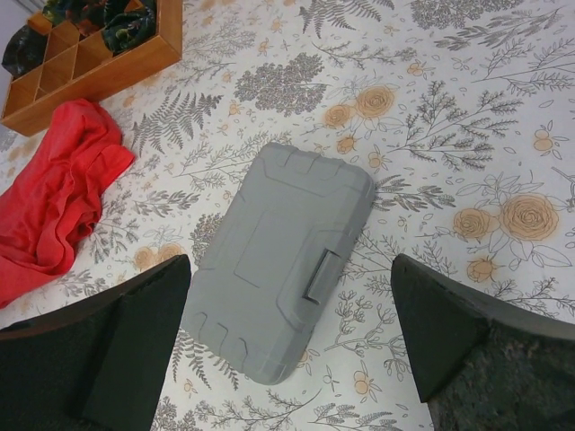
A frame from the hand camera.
I'd like the distance from the camera to the case seen at (264, 280).
1: 294 mm 2: 137 mm
1
What's the case seen at (264, 280)'s width?
1: 118 mm 2: 234 mm 3: 466 mm 4: 59 mm
1
Whats the length of the case seen at (264, 280)
1: 102 mm 2: 189 mm
2
